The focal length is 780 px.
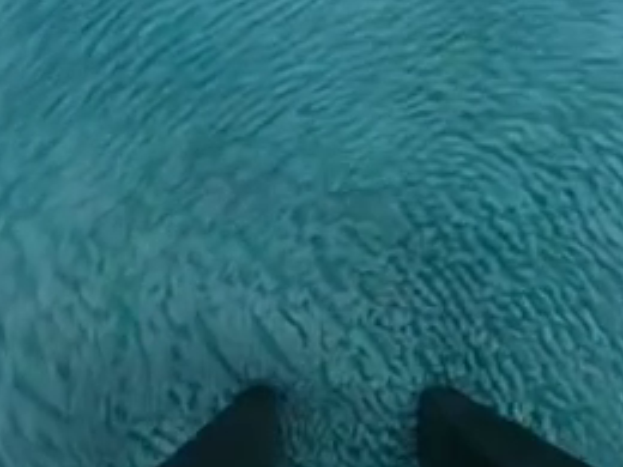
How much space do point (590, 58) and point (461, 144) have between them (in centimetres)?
2.0

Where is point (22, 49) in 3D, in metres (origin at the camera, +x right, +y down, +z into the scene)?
(-0.037, -0.023, 0.099)

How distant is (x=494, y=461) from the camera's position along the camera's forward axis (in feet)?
0.261

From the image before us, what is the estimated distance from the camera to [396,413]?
0.104 m

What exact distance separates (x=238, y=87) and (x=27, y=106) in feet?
0.089

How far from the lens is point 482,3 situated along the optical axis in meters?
0.102

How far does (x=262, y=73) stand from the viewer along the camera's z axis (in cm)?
10.1

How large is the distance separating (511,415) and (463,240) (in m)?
0.024

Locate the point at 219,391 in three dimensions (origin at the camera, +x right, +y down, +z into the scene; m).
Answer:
(-0.012, 0.021, 0.103)

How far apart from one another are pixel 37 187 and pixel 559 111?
0.224 ft

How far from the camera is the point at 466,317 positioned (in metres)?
0.104

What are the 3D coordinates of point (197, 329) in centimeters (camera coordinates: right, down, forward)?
(-1.5, 1.3, 10.2)

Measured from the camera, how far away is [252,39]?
101 millimetres

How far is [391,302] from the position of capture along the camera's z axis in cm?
10.3

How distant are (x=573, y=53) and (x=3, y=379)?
0.279 ft

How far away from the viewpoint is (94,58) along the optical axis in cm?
10.0

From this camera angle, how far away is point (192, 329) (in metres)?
0.102

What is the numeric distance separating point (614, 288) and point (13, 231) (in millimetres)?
79
